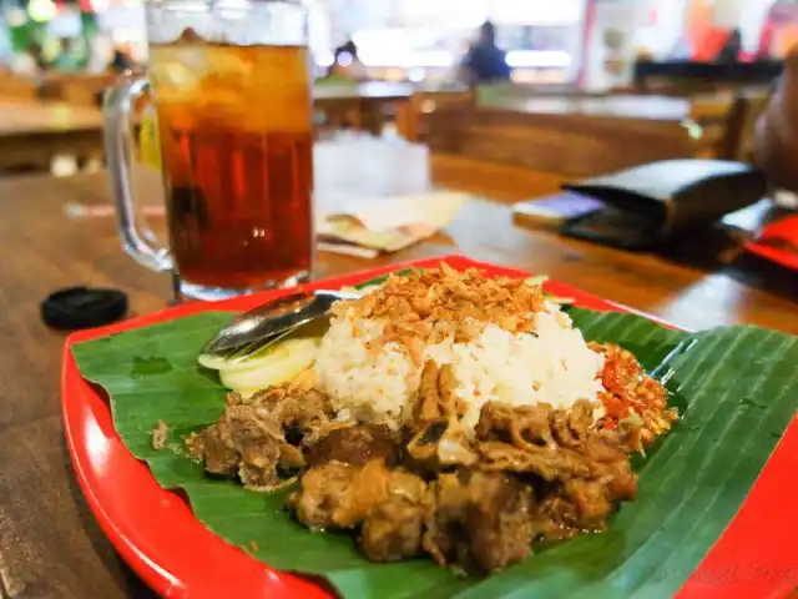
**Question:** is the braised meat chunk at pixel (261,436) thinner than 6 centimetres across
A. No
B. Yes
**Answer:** B.

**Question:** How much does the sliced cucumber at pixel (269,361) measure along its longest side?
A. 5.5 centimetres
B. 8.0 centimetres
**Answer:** A.

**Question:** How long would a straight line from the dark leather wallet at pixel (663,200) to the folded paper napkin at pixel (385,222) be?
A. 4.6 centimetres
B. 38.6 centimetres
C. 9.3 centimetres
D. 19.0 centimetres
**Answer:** D.

